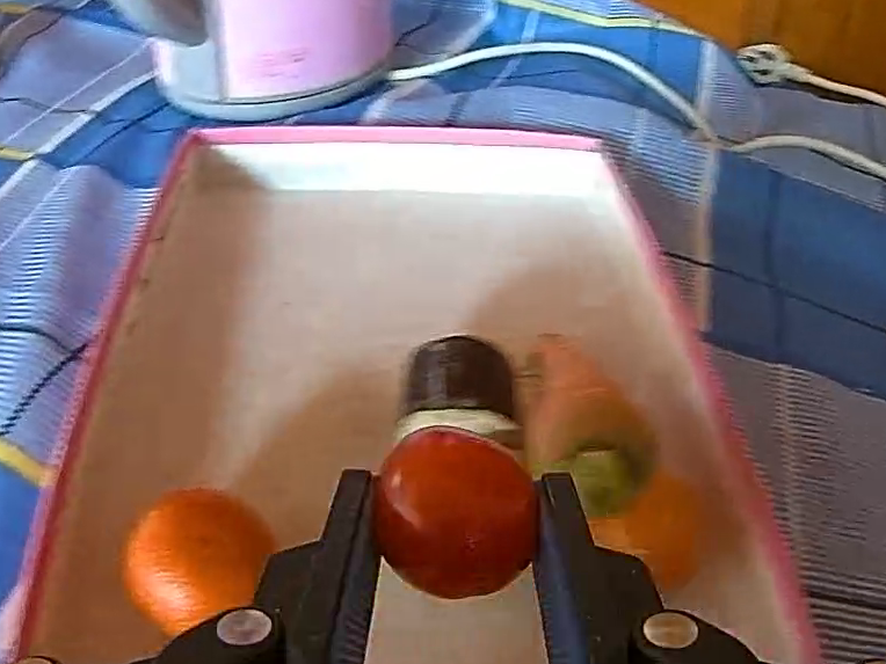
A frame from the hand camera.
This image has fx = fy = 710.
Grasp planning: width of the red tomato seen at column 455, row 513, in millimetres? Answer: 26 millimetres
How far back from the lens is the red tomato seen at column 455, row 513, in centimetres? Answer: 10.7 centimetres
